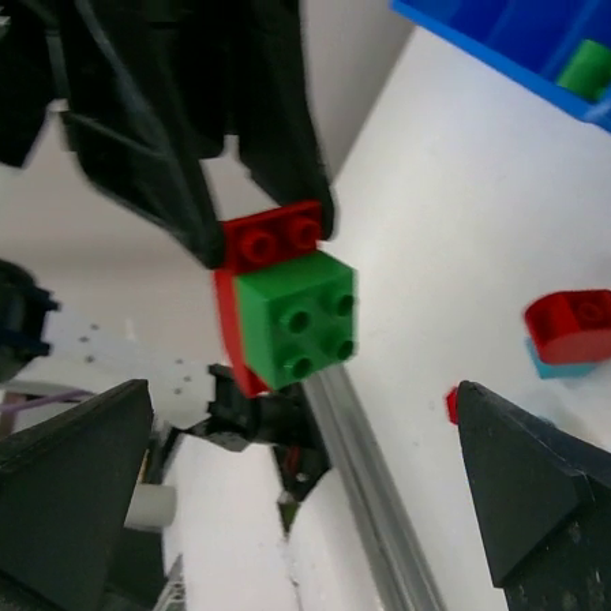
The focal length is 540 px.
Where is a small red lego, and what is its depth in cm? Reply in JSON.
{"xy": [576, 326], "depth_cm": 31.7}
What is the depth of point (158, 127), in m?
0.15
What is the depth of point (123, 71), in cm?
15.1
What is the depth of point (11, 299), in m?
0.44
